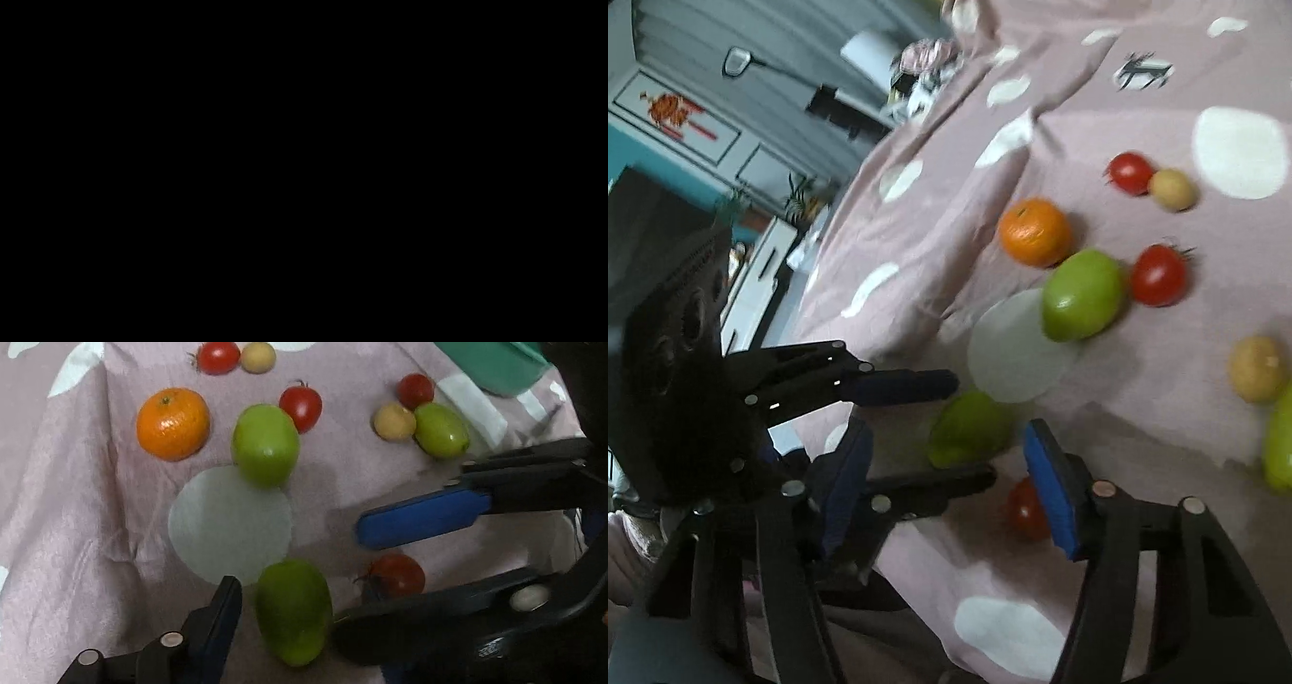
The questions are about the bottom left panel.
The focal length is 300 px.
Is the green fruit seen at (266, 445)'s width under 8 cm?
1) Yes 2) No
1)
What depth does the camera see the pink dotted cloth seen at (64, 491) at?
1) 28.9 cm 2) 7.5 cm 3) 11.7 cm 4) 18.4 cm
3)
Calculate the distance from the green fruit seen at (266, 445) to the pink dotted cloth seen at (64, 491).
1) 11.1 cm 2) 19.6 cm
1)
What's the depth to the green fruit seen at (266, 445)?
1) 22.5 cm 2) 35.1 cm 3) 14.5 cm
3)
